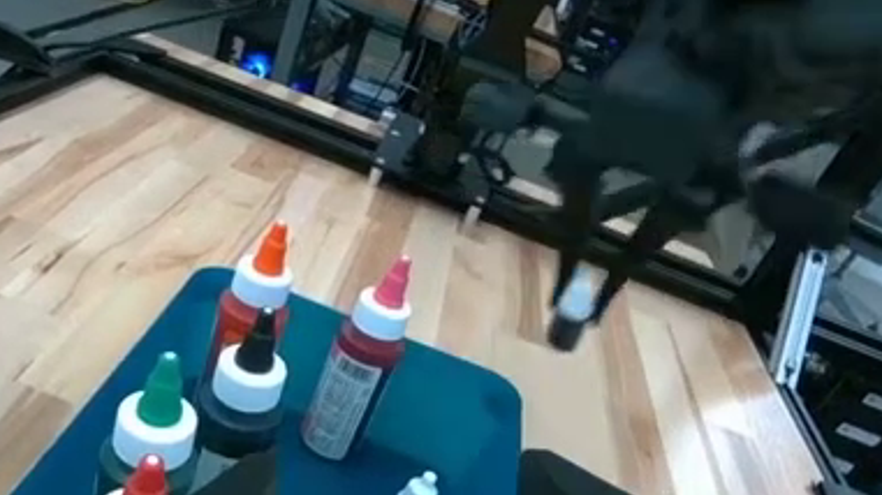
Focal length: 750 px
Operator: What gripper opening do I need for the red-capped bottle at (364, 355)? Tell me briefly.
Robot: Approximately 3.1 centimetres.
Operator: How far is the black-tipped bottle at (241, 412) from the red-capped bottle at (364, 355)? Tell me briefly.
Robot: Looks like 9.3 centimetres.
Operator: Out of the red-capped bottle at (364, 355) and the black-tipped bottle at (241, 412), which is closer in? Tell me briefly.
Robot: The black-tipped bottle is closest.
